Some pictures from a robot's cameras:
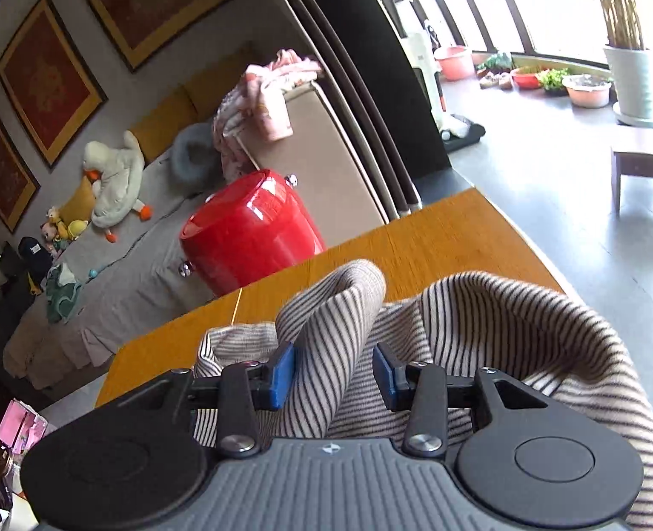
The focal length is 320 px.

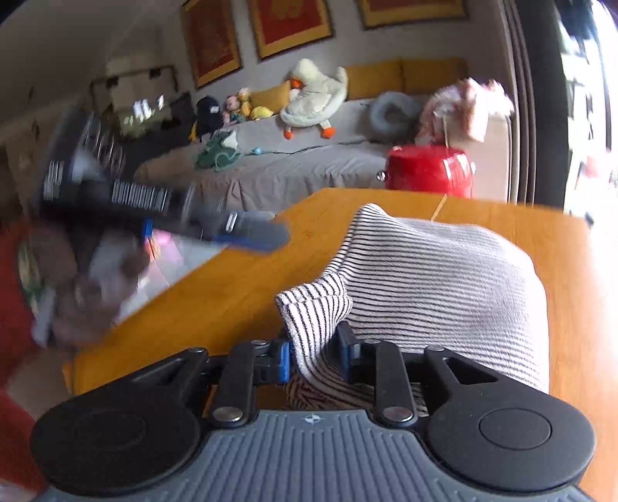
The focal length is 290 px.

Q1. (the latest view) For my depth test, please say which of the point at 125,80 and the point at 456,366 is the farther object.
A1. the point at 125,80

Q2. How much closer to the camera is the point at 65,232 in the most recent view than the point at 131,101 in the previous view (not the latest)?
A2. 1.19 meters

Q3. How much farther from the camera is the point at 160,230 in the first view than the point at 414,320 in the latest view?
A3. 1.11 meters

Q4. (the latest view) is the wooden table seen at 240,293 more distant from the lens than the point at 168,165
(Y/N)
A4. N

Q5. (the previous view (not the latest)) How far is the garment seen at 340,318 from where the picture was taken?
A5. 0.14 meters

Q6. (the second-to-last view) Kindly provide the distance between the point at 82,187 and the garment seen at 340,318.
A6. 2.16 meters

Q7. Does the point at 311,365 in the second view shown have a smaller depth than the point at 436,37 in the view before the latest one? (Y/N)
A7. Y

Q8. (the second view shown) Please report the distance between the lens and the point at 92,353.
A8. 0.26 meters

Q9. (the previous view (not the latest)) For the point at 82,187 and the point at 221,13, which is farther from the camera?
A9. the point at 82,187

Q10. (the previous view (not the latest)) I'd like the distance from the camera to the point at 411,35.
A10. 1.24 meters

